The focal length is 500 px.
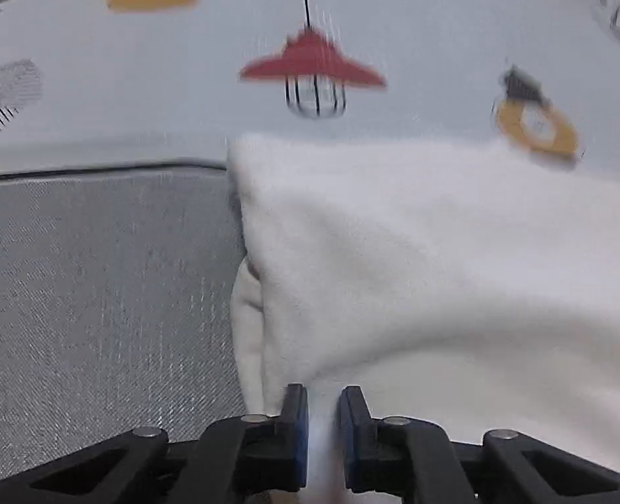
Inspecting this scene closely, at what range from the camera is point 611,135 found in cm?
27.7

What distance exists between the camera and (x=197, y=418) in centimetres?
16.6

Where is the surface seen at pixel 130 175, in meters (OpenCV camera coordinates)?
(-0.081, -0.035, 0.209)

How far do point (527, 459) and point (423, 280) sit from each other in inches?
3.69

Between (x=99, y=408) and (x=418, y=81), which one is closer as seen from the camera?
(x=99, y=408)

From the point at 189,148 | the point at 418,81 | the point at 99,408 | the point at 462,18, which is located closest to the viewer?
the point at 99,408

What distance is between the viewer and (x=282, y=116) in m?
0.24

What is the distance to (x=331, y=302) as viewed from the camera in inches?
6.47

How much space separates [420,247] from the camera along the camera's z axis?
6.99 inches

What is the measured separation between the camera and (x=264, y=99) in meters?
0.24

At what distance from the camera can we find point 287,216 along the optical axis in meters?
0.17

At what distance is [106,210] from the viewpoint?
0.20 meters

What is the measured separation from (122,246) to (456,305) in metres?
0.13

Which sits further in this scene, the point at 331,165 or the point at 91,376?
the point at 331,165

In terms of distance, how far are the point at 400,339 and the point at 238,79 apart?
6.30 inches

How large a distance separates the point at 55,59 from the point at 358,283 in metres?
0.21

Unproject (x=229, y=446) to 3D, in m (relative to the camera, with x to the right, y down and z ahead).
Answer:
(-0.016, 0.037, 0.087)

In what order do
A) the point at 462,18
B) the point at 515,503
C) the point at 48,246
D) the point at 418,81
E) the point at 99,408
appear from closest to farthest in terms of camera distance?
1. the point at 515,503
2. the point at 99,408
3. the point at 48,246
4. the point at 418,81
5. the point at 462,18

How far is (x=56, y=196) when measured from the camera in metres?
0.20

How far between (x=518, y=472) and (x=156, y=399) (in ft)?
0.43

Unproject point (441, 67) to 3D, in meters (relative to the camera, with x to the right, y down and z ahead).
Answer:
(0.079, -0.113, 0.276)

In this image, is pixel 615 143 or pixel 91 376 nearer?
pixel 91 376

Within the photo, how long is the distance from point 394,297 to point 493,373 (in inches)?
1.91
